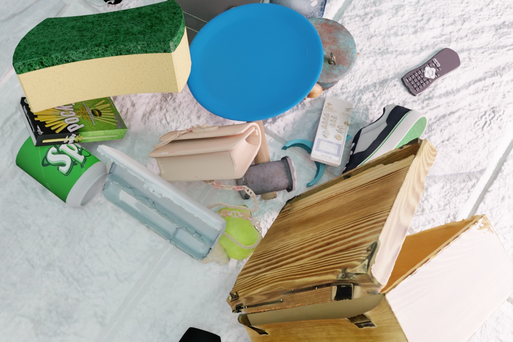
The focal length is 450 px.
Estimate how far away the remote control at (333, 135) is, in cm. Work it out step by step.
Edges: (341, 99), (324, 163)
Actual size parallel to the image plane ≈ 11.6 cm
Size in the image = √((341 − 324)² + (163 − 99)²) = 66 px
Depth = focal length × actual size / size in the image = 450 × 11.6 / 66 = 79.1 cm
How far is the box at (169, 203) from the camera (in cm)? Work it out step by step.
Edges: (96, 150), (222, 232)
Actual size parallel to the image plane ≈ 22.5 cm
Size in the image = √((222 − 96)² + (232 − 150)²) = 150 px
Depth = focal length × actual size / size in the image = 450 × 22.5 / 150 = 67.5 cm
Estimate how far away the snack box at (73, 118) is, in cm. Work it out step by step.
Edges: (24, 121), (123, 121)
Actual size parallel to the image plane ≈ 15.9 cm
Size in the image = 123 − 24 = 99 px
Depth = focal length × actual size / size in the image = 450 × 15.9 / 99 = 72.3 cm
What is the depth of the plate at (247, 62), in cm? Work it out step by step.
Edges: (190, 58), (323, 58)
Actual size parallel to the image plane ≈ 21.8 cm
Size in the image = 323 − 190 = 133 px
Depth = focal length × actual size / size in the image = 450 × 21.8 / 133 = 73.8 cm
